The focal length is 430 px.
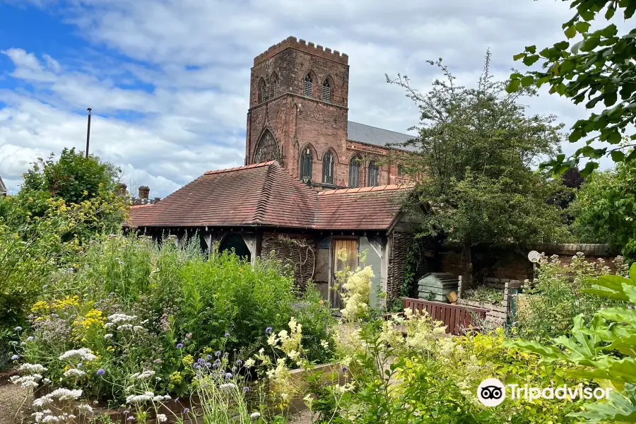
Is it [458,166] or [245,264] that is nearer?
[245,264]

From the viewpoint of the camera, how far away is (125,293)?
526 cm

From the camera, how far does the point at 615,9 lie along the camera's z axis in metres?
2.18

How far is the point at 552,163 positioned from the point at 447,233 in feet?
33.9

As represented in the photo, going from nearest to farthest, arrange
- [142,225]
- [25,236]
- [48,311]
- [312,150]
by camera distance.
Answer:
1. [48,311]
2. [25,236]
3. [142,225]
4. [312,150]

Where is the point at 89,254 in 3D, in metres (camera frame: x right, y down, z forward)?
(-3.58, 0.66, 6.70)

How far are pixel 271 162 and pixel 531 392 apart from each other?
13.0 m

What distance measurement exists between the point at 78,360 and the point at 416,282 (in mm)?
9816

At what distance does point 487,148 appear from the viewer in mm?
11102

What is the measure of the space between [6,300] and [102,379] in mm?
2451

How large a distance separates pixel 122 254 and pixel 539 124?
10530 millimetres

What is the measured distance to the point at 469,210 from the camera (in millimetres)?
10492

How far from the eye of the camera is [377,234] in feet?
39.5

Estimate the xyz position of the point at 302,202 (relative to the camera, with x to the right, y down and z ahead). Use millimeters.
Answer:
(-520, -312, 14000)

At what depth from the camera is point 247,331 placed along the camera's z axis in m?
5.11

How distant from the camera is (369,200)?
13.1 m

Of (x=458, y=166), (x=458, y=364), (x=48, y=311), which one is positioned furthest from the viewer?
(x=458, y=166)

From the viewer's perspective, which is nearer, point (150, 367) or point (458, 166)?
point (150, 367)

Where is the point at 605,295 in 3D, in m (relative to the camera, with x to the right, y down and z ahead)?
(0.87, 0.25, 1.30)

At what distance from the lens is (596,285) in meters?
1.37

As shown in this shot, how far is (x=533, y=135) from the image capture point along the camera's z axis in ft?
37.6

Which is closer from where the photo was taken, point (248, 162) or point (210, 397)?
point (210, 397)

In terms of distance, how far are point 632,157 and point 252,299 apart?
13.0 ft
